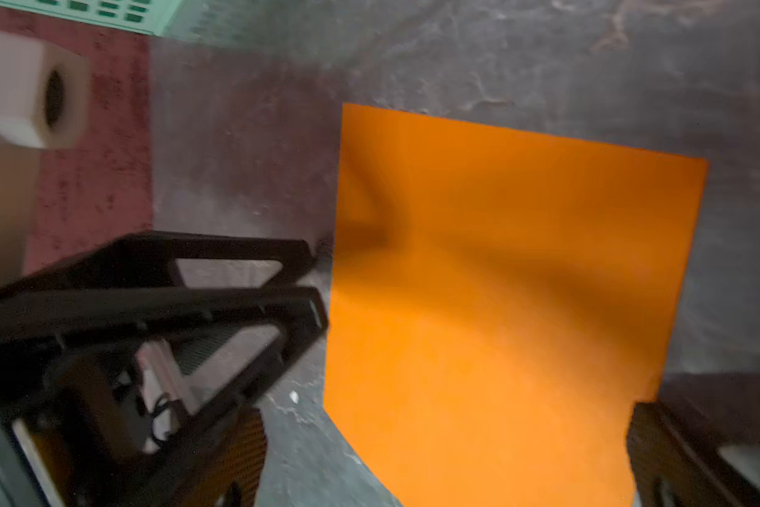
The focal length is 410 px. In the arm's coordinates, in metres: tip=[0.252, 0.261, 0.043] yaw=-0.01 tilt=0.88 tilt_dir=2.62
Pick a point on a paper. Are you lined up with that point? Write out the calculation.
Paper: pixel (511, 245)
Where the gripper would land, going straight down: (530, 377)
Error right in the picture ≈ -0.008 m
Error up in the picture ≈ 0.035 m
Picture right, in the arm's axes = (cos(yaw), sin(yaw)) = (cos(-0.01), sin(-0.01)) = (1.000, -0.010)
Picture up, in the arm's axes = (-sin(yaw), cos(yaw)) = (0.010, 1.000)
Move = error right · picture right + error up · picture up = -0.008 · (1.000, -0.010) + 0.035 · (0.010, 1.000) = (-0.008, 0.035) m
Target = tip + move = (0.252, 0.261) + (-0.008, 0.035) = (0.244, 0.296) m
Length of the move = √((-0.008)² + 0.035²) = 0.036 m
Lined up (within 0.02 m)? 0.036 ≥ 0.02, so no
